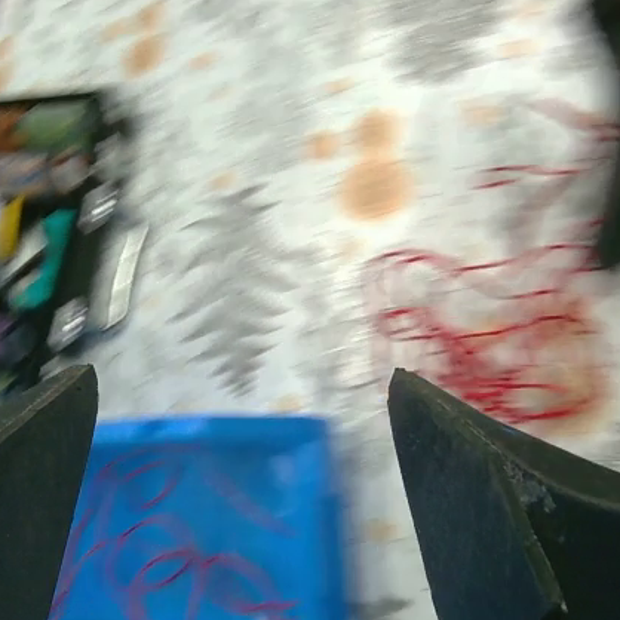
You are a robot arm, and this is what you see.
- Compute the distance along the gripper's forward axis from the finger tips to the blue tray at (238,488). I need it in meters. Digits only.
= 0.073
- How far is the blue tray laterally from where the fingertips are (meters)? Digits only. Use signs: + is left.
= +0.005
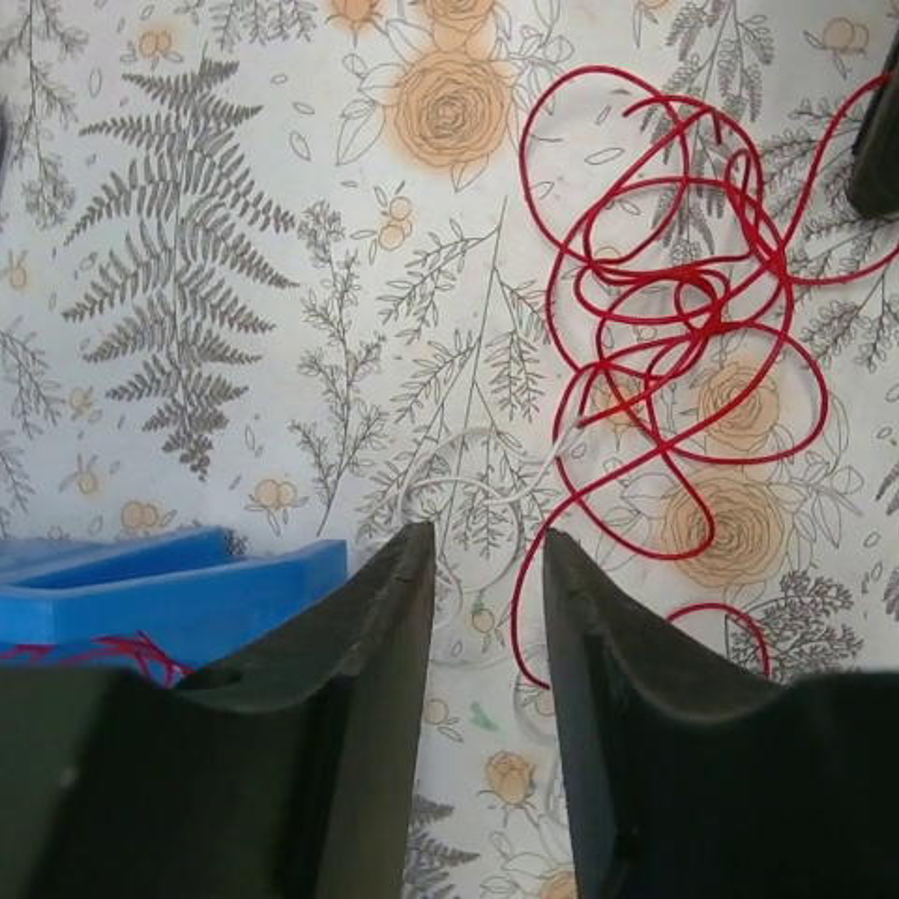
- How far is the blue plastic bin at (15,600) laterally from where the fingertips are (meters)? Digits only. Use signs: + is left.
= +0.109
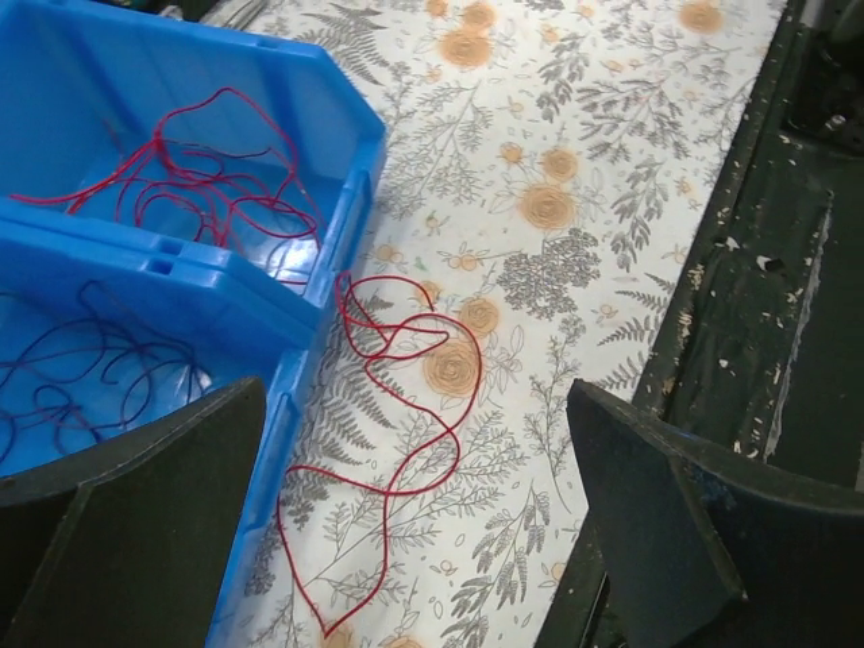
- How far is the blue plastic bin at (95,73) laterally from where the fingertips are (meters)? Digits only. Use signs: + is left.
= +0.224
